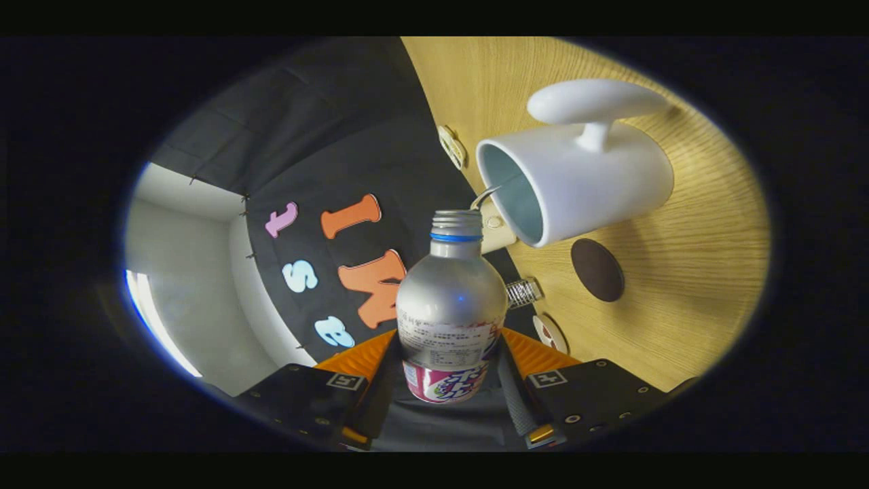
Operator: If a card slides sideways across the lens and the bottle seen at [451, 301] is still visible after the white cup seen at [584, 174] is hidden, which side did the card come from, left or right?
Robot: Right
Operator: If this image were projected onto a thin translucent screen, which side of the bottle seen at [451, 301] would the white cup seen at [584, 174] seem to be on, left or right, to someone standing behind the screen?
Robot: Left
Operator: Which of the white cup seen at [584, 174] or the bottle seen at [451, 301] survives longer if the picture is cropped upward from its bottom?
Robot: The white cup
